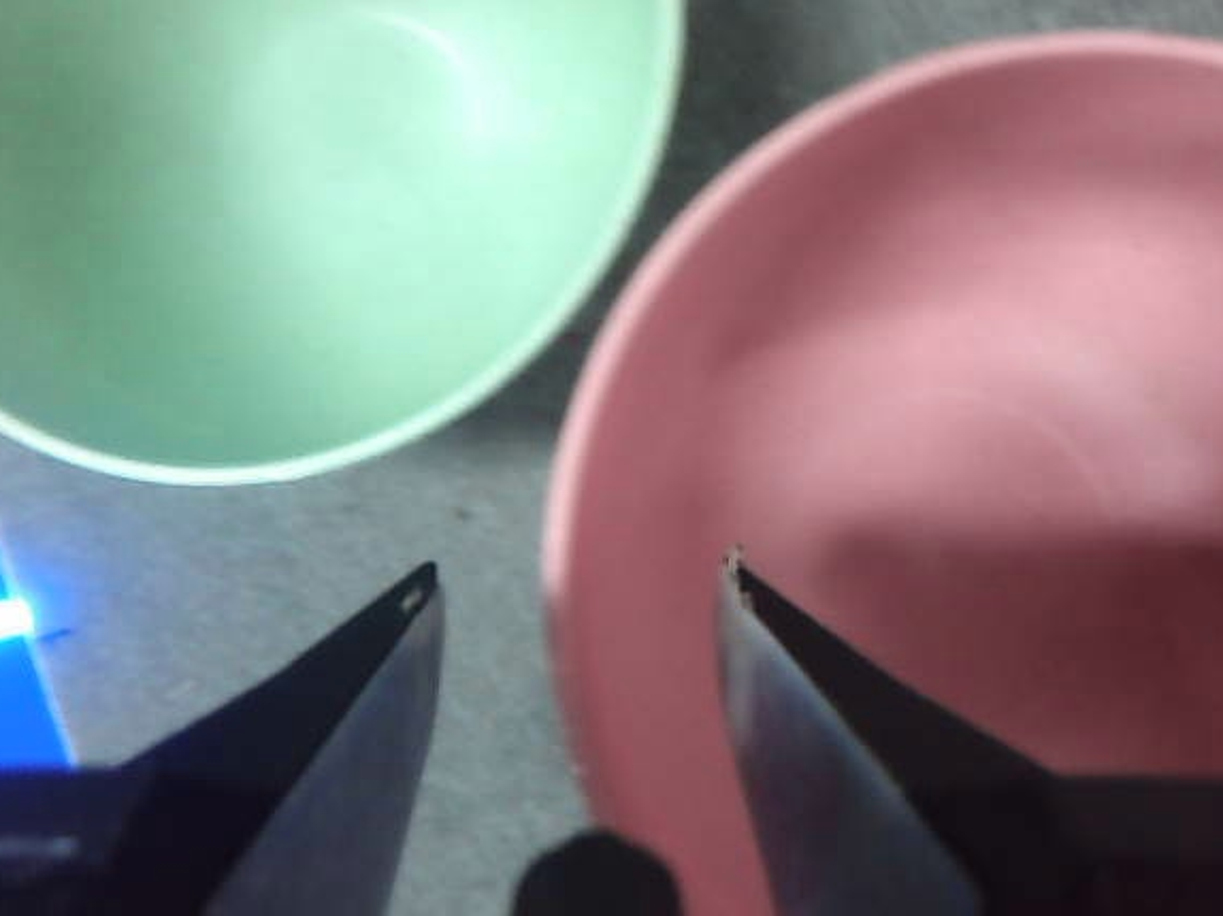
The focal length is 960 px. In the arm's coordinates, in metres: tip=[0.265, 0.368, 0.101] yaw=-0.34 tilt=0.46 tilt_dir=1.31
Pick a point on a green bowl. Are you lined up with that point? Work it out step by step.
Green bowl: at (267, 150)
Where the gripper would land: (580, 587)
Gap right in the picture ≈ -0.078 m
Gap up in the picture ≈ 0.091 m
Picture right, in the arm's axes = (cos(yaw), sin(yaw)) = (cos(-0.34), sin(-0.34)) = (0.943, -0.333)
Picture up, in the arm's axes = (-sin(yaw), cos(yaw)) = (0.333, 0.943)
Move = gap right × picture right + gap up × picture up = -0.078 × (0.943, -0.333) + 0.091 × (0.333, 0.943) = (-0.043, 0.112) m
Goal = tip + move = (0.265, 0.368) + (-0.043, 0.112) = (0.222, 0.480) m
Length of the move = √((-0.043)² + 0.112²) = 0.120 m
Lined up (within 0.02 m)? 0.120 ≥ 0.02, so no
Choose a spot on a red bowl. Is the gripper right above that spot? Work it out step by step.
Red bowl: at (949, 427)
Where the gripper would land: (580, 587)
Gap right in the picture ≈ 0.074 m
Gap up in the picture ≈ 0.027 m
Picture right, in the arm's axes = (cos(yaw), sin(yaw)) = (cos(-0.34), sin(-0.34)) = (0.943, -0.333)
Picture up, in the arm's axes = (-sin(yaw), cos(yaw)) = (0.333, 0.943)
Move = gap right × picture right + gap up × picture up = 0.074 × (0.943, -0.333) + 0.027 × (0.333, 0.943) = (0.079, 0.001) m
Goal = tip + move = (0.265, 0.368) + (0.079, 0.001) = (0.344, 0.369) m
Length of the move = √(0.079² + 0.001²) = 0.079 m
Lined up (within 0.02 m)? 0.079 ≥ 0.02, so no
